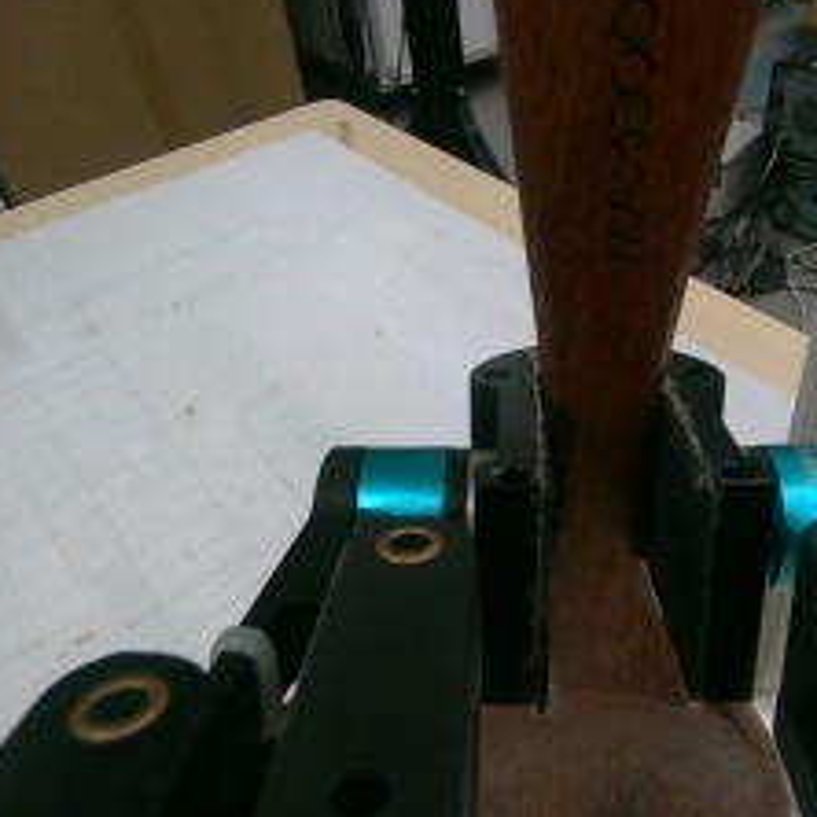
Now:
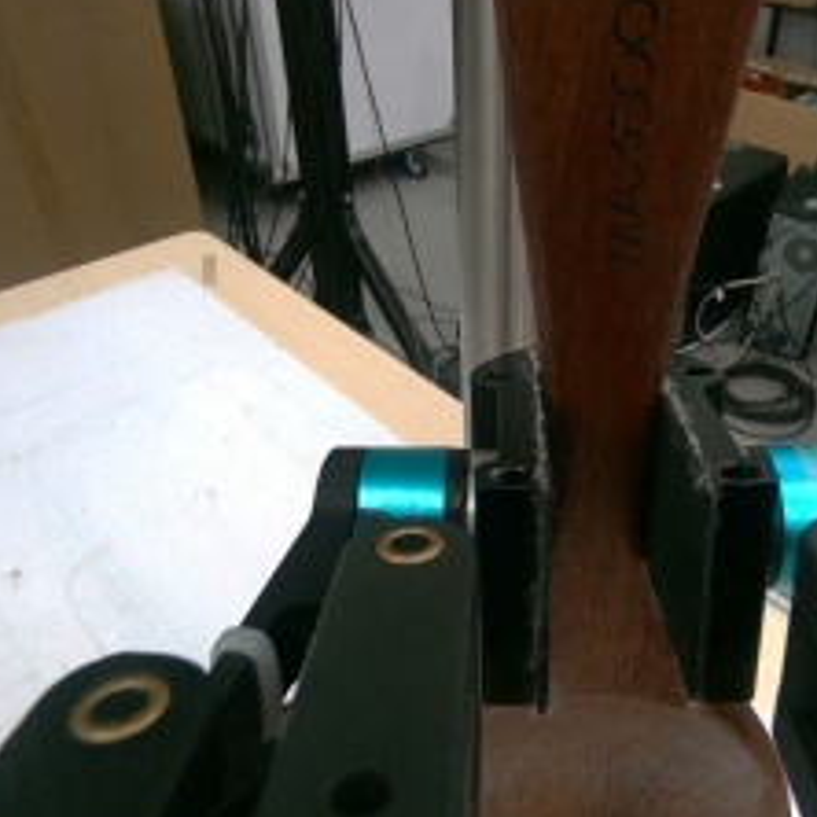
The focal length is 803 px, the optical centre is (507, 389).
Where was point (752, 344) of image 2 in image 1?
out of view
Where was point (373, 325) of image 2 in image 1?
hidden
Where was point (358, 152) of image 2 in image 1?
[474, 53]
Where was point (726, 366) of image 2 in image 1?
out of view
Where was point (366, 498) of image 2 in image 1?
on the gripper
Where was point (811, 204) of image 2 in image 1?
out of view
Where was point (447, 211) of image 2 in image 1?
hidden
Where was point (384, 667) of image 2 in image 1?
on the gripper
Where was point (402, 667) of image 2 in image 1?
on the gripper
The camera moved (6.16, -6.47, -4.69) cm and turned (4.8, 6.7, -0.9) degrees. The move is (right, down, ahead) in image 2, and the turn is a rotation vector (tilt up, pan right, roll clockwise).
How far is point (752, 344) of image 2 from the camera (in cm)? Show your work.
Match in image 1: out of view, so can't triangulate
Estimated depth ≈ 179.7 cm
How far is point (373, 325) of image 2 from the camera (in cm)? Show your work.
Match in image 1: hidden, so can't triangulate
Estimated depth ≈ 178.9 cm
